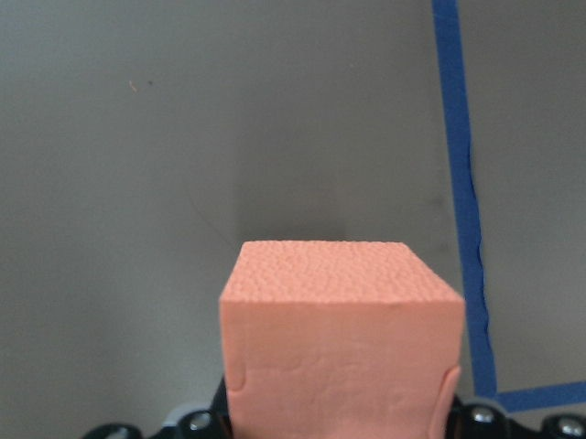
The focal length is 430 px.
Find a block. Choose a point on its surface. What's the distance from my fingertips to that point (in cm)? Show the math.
Where the fingertips would meet: pixel (326, 373), depth: about 16.0 cm
Block: pixel (342, 331), depth: about 10.9 cm
Forward = object depth - fingertip depth = 10.9 - 16.0 = -5.1 cm
Right of the fingertips: about 0.0 cm
Down from the fingertips: about -2.9 cm
Distance = sqrt(forward^2 + right^2 + down^2) = sqrt((-5.1)^2 + 0.0^2 + (-2.9)^2) = 5.9 cm
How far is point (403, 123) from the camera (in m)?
0.174
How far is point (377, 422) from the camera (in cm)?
11.1
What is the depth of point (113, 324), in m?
0.188
